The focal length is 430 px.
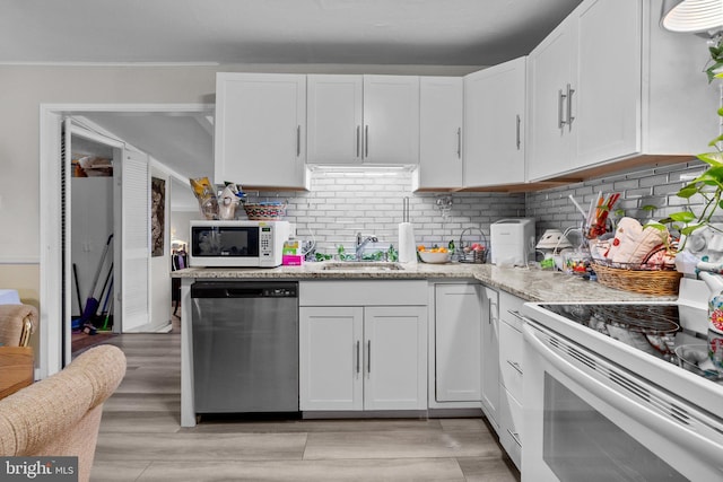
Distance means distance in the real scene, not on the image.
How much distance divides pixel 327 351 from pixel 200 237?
1.03m

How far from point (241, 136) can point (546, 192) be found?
2144 mm

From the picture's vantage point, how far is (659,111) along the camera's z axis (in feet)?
5.41

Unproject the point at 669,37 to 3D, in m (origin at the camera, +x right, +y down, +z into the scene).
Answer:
(1.16, -0.76, 1.62)

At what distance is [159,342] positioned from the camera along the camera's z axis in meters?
4.45

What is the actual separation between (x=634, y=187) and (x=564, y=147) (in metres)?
0.39

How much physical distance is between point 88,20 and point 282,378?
8.26 ft

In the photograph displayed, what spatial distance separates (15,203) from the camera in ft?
11.0

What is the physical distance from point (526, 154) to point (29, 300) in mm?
3777

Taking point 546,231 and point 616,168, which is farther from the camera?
point 546,231

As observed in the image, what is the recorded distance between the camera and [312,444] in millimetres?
2309

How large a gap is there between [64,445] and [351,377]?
1.89 meters

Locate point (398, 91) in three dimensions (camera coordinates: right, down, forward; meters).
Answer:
(0.25, -1.02, 2.96)

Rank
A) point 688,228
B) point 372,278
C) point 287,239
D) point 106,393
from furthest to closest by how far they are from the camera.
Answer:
point 287,239, point 372,278, point 688,228, point 106,393

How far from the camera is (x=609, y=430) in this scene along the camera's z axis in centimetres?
93

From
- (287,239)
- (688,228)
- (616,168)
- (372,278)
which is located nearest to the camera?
(688,228)

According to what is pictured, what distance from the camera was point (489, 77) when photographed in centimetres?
282

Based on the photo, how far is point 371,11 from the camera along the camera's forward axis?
2549 millimetres

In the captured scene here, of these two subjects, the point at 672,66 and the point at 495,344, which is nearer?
the point at 672,66

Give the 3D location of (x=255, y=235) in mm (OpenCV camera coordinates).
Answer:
(-648, -35, 2656)

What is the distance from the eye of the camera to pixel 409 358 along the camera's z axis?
2547 millimetres

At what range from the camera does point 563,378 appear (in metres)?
1.13
